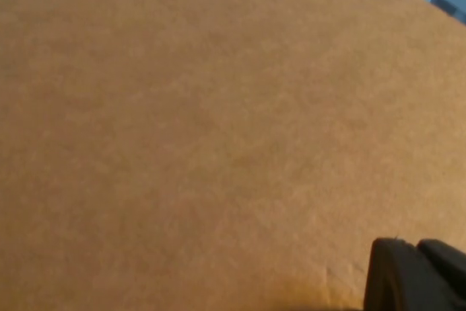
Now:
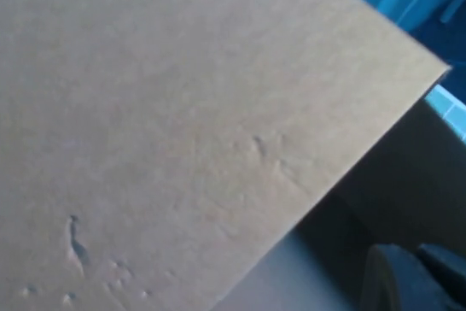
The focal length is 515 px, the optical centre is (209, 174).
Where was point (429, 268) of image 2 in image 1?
on the gripper
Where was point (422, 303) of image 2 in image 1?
on the gripper
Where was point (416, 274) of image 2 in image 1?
on the gripper
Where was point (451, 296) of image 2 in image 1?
on the gripper
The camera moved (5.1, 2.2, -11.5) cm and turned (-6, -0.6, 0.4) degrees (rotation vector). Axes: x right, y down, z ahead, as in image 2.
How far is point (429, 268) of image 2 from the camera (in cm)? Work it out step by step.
Same point in image 1: it moves with the camera, so can't triangulate
Depth by eye ≈ 10.3 cm
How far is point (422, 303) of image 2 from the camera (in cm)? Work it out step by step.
Same point in image 1: it moves with the camera, so can't triangulate
Depth by eye ≈ 8.8 cm
